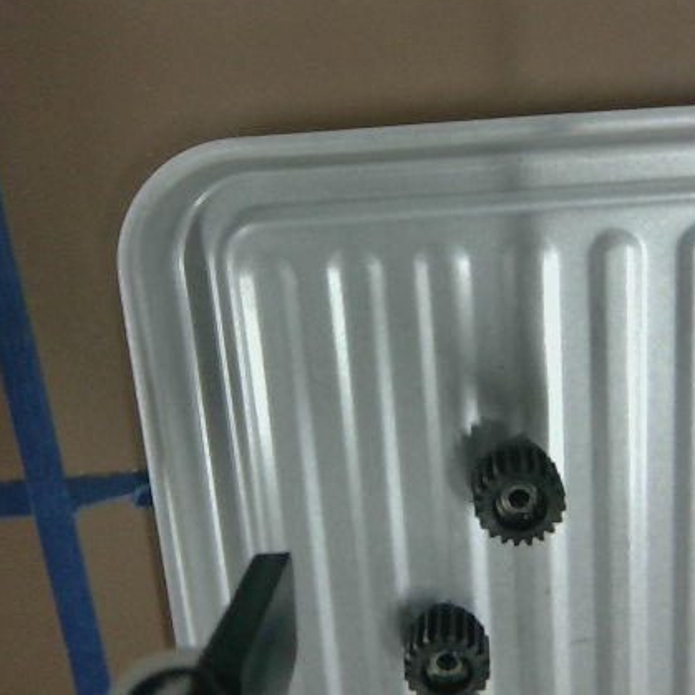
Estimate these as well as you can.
Prompt: Tell me the sideways distance I'd have to cover to line up with the small black toothed gear at column 447, row 644.
Response: 1.1 cm left

Prompt: Up or down relative to the camera picture to get the arm pointing at the small black toothed gear at column 447, row 644?
Response: down

Prompt: How far forward of the tool tip is the small black toothed gear at column 447, row 644, along the tool axis?
Response: approx. 2.3 cm

